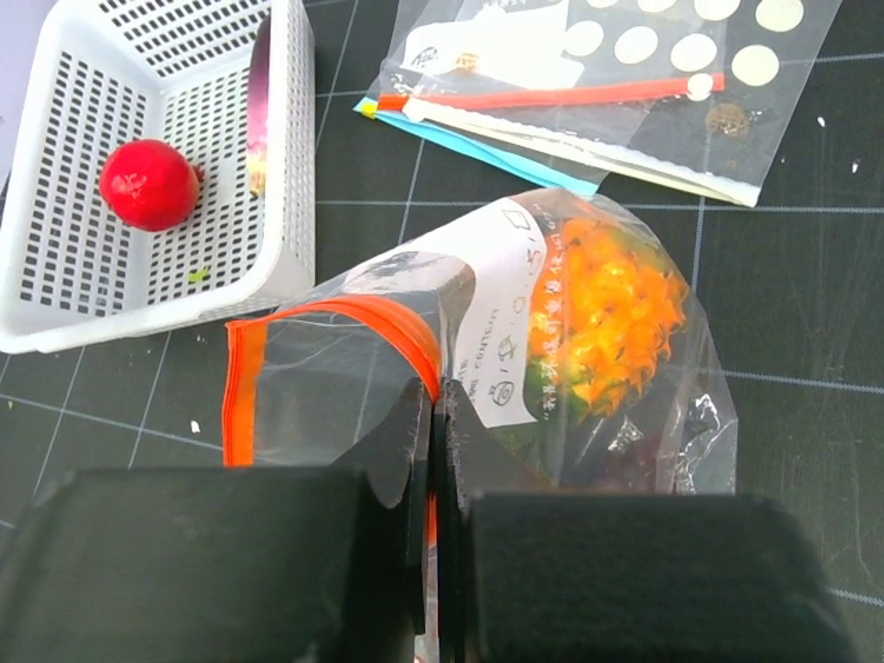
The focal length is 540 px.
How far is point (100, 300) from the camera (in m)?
0.482
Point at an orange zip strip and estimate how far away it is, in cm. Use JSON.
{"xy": [398, 323], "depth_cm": 13.5}
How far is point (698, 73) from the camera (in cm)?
37.2
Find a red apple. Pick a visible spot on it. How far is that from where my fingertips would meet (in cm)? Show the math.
Where the fingertips would meet: at (433, 396), depth ≈ 14.9 cm
Red apple: at (147, 184), depth ≈ 44.5 cm
Forward = object depth - fingertip depth = 44.5 - 14.9 = 29.6 cm
Right of the fingertips ≈ -24.3 cm
Down from the fingertips ≈ -13.9 cm
Distance = √(forward² + right² + down²) = √(29.6² + (-24.3)² + (-13.9)²) = 40.7 cm
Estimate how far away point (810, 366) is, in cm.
30.8
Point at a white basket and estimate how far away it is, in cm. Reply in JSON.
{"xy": [83, 276], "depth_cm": 47.3}
